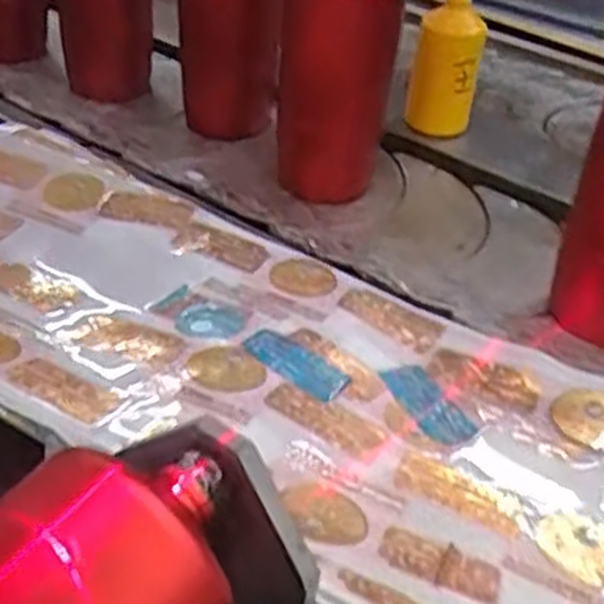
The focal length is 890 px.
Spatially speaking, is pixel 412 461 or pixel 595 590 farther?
pixel 412 461

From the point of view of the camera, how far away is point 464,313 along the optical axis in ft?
1.92

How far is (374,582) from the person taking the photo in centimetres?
35.4

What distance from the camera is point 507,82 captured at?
925mm

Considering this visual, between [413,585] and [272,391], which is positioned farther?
[272,391]

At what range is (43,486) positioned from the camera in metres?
0.28

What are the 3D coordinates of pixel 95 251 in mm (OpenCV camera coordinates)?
(-127, -31, 548)

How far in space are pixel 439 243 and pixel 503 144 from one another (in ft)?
0.53

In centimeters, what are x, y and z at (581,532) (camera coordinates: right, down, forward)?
(12.7, 10.5, 40.9)

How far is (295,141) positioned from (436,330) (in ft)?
0.71

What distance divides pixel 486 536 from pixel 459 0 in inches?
18.28

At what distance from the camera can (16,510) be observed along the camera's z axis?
0.27 m

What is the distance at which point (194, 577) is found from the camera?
279 mm

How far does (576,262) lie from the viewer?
560mm

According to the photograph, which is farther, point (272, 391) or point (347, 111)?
point (347, 111)

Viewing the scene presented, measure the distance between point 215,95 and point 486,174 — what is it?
0.762 ft

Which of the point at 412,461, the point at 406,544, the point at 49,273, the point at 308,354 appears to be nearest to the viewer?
the point at 406,544

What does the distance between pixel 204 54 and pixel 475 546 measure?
1.645 ft

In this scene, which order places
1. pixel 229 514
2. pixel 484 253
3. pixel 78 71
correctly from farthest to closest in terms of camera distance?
pixel 78 71 → pixel 484 253 → pixel 229 514

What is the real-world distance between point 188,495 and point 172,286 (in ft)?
0.75

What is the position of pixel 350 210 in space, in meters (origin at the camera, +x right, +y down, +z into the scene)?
(0.038, -0.070, 0.692)

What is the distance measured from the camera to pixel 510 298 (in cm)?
61.1

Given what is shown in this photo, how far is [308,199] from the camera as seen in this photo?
0.69 metres
